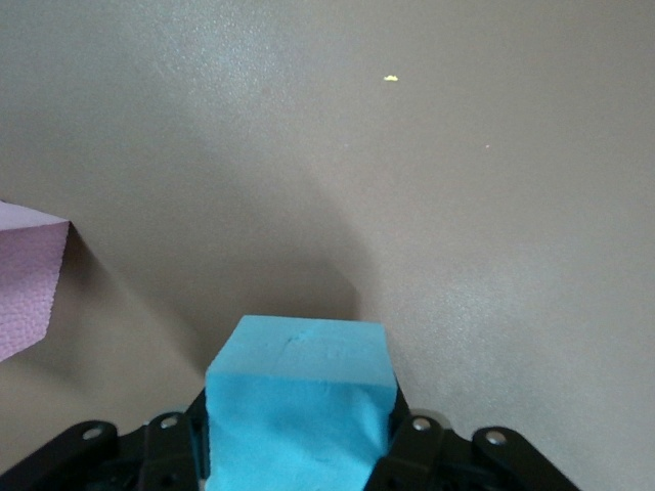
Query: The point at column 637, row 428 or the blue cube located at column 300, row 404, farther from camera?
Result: the point at column 637, row 428
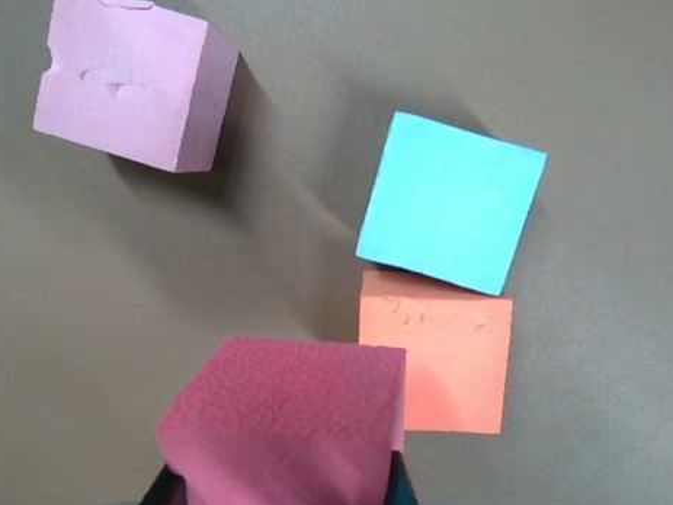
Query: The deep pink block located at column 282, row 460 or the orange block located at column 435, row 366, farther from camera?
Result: the orange block
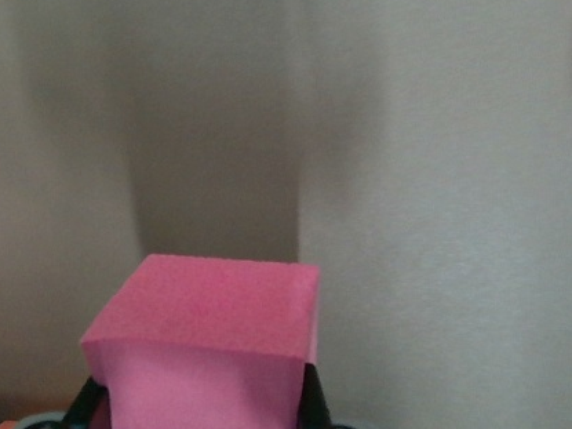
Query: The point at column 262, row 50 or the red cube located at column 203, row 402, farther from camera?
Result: the point at column 262, row 50
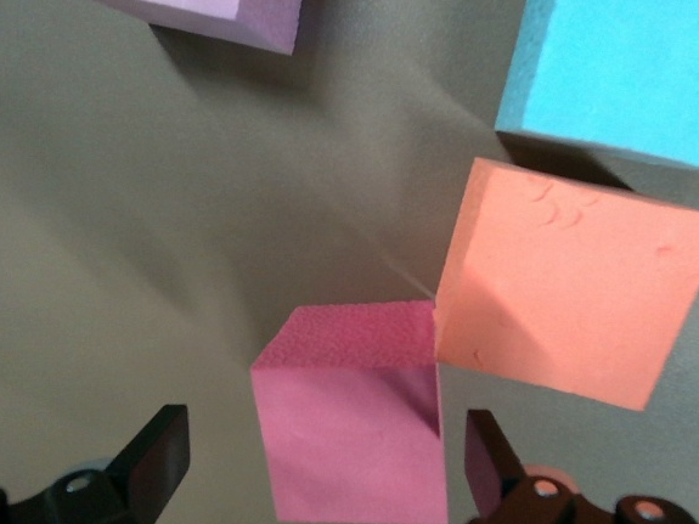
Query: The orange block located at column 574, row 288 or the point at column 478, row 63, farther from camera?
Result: the point at column 478, row 63
